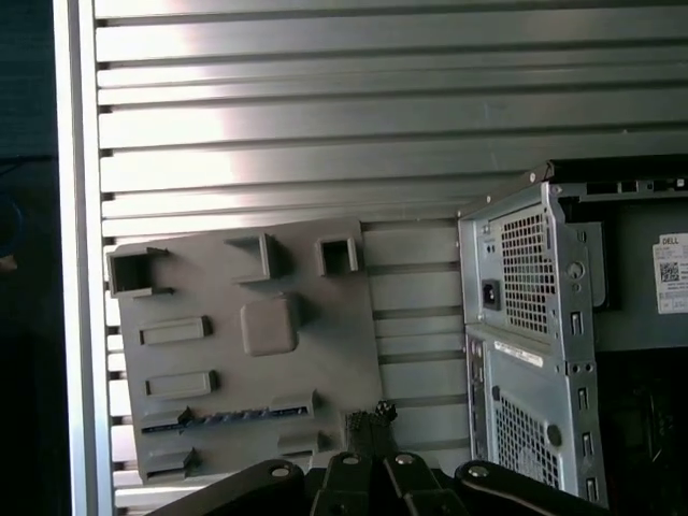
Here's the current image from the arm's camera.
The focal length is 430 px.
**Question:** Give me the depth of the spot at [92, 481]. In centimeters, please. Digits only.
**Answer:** 36.8

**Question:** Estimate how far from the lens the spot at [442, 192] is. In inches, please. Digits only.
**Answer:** 15.1

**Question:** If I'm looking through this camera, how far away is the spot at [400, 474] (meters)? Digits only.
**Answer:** 0.110

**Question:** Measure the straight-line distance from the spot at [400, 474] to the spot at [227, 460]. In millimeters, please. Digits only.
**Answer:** 304

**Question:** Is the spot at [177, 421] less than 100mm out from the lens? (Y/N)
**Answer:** N

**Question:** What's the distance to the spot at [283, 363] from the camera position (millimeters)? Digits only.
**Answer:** 369

